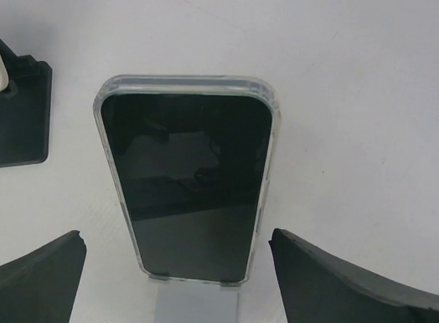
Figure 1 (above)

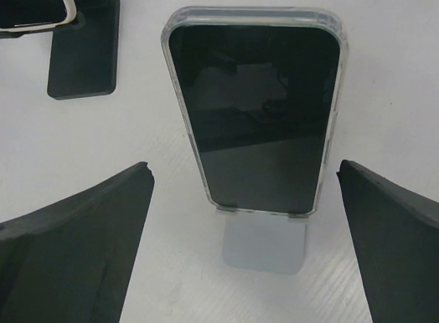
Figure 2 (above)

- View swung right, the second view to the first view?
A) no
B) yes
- B
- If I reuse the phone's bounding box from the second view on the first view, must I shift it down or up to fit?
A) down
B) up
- A
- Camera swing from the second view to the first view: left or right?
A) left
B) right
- B
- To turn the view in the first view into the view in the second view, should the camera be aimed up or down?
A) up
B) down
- B
